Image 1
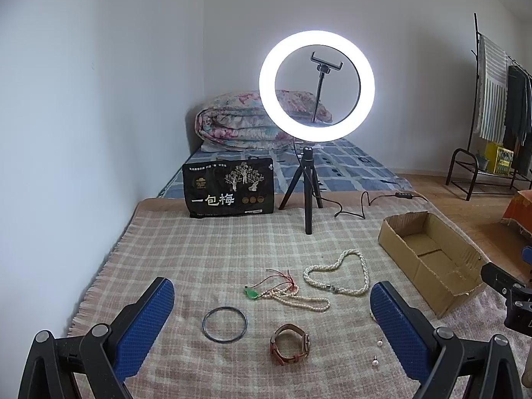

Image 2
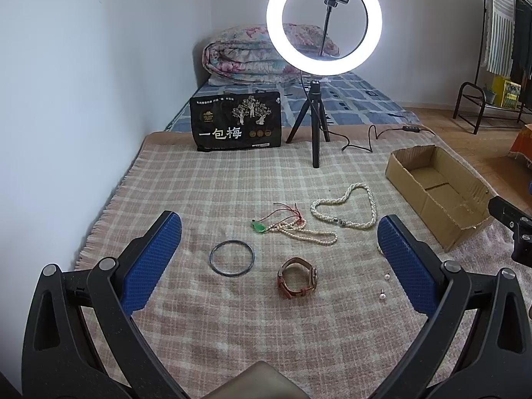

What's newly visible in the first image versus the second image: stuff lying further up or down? up
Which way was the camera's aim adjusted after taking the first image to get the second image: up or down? down
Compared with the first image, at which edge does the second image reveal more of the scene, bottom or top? bottom
